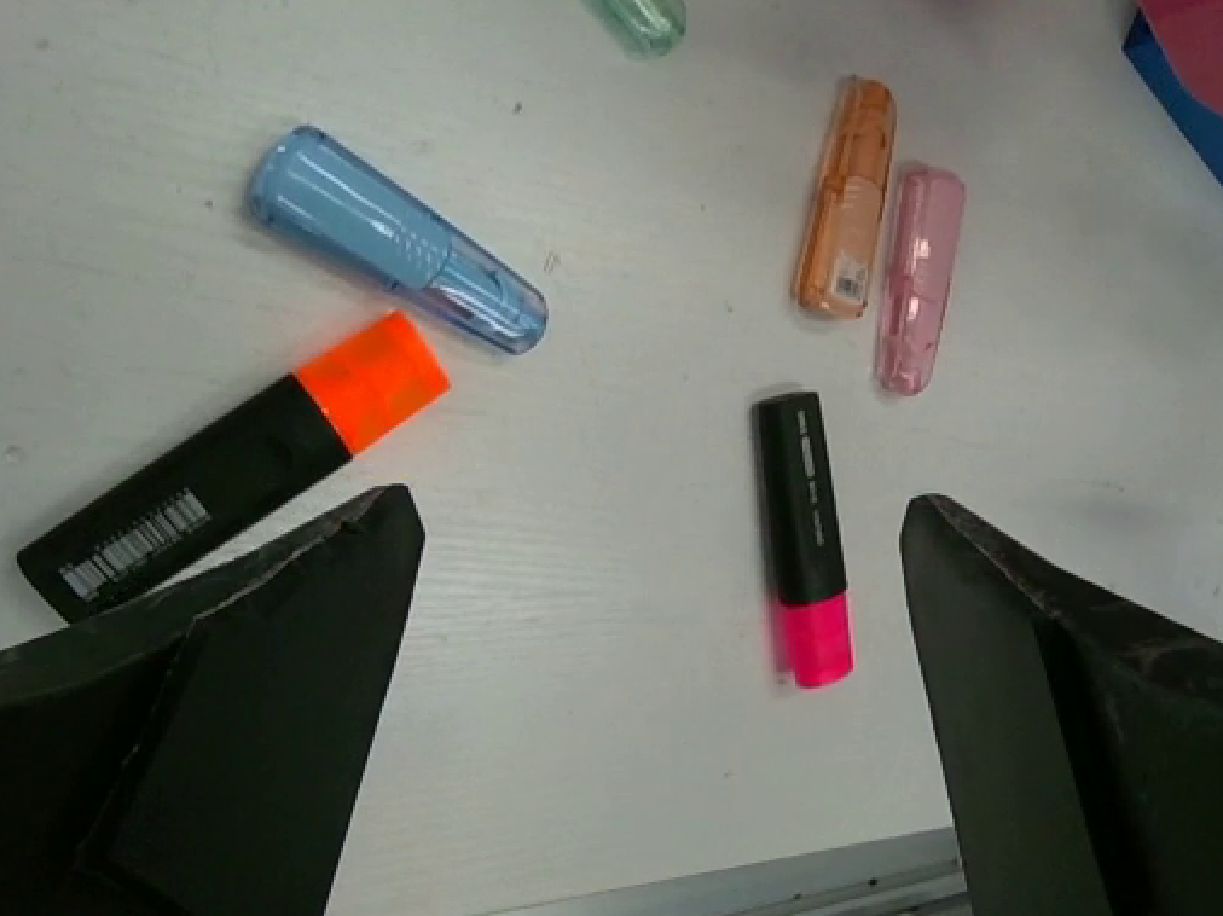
Along the viewing direction, how far away is the pink-and-black highlighter near (808,571)? (in millimetres) Digits only.
331
Is the pink cap near (818,639) small enough across to fit a 10 millimeters opening? Return a boolean.
false
Could you estimate how far the orange cap near (383,373) is from the camera? (in millimetres) Digits only.
245
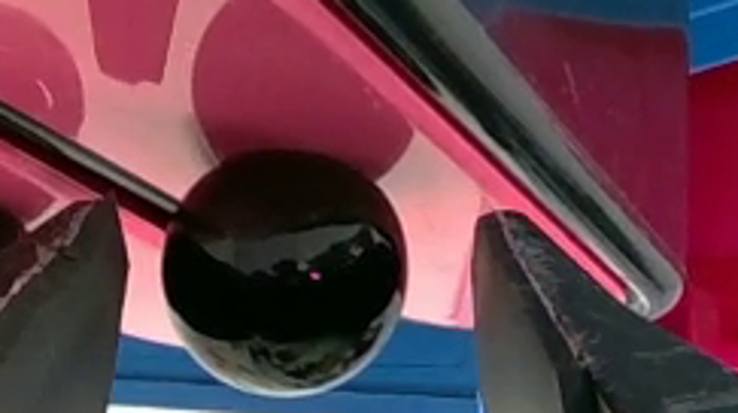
Along the viewing direction, how far away is the black knob near (287,247)? (in millimetres) Digits only.
138
Is the black knob near (287,247) small enough across to fit a 60 millimeters opening? Return a boolean.
true
